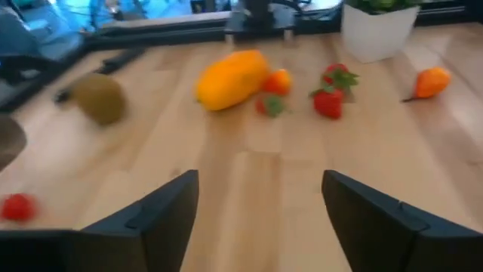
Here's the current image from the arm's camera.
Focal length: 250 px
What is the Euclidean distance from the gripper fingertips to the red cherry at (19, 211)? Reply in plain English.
The red cherry at (19, 211) sits 9.9 inches from the gripper's fingertips.

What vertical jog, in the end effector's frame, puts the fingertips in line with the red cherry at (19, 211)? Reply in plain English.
In the gripper frame, the vertical correction needed to align with the red cherry at (19, 211) is 3.3 inches down.

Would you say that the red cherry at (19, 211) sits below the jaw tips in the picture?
Yes.

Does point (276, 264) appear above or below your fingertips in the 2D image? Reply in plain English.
Point (276, 264) appears below the fingertips in the 2D image.

